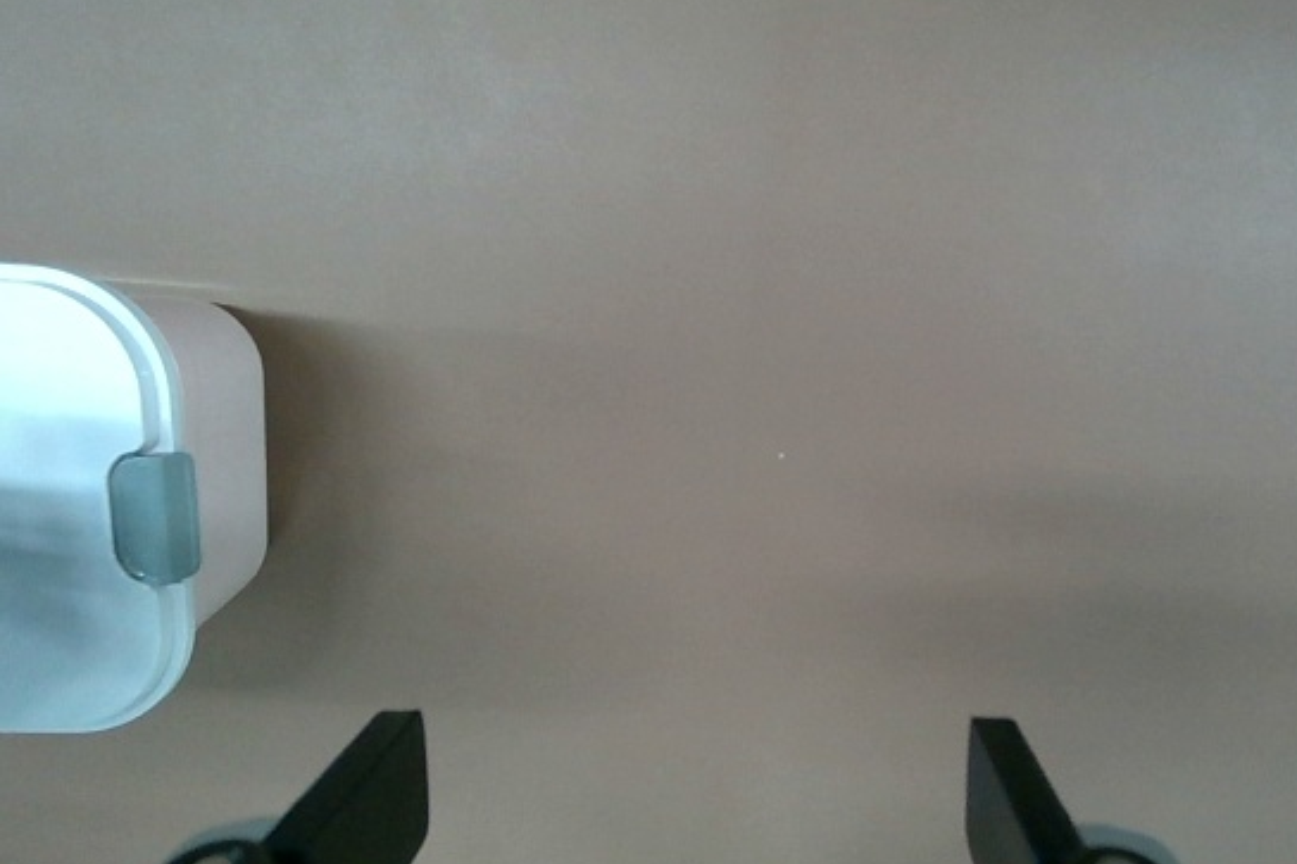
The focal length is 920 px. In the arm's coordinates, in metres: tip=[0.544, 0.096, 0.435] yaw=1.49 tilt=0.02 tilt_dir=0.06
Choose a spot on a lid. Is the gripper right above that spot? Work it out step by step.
Lid: at (98, 472)
Where the gripper would land: (741, 405)
Error right in the picture ≈ -0.306 m
Error up in the picture ≈ -0.006 m
Picture right, in the arm's axes = (cos(yaw), sin(yaw)) = (cos(1.49), sin(1.49)) = (0.081, 0.997)
Picture up, in the arm's axes = (-sin(yaw), cos(yaw)) = (-0.997, 0.081)
Move = error right · picture right + error up · picture up = -0.306 · (0.081, 0.997) + (-0.006) · (-0.997, 0.081) = (-0.019, -0.306) m
Target = tip + move = (0.544, 0.096) + (-0.019, -0.306) = (0.525, -0.210) m
Distance to move = √((-0.019)² + (-0.306)²) = 0.307 m
Lined up (within 0.02 m)? 0.307 ≥ 0.02, so no
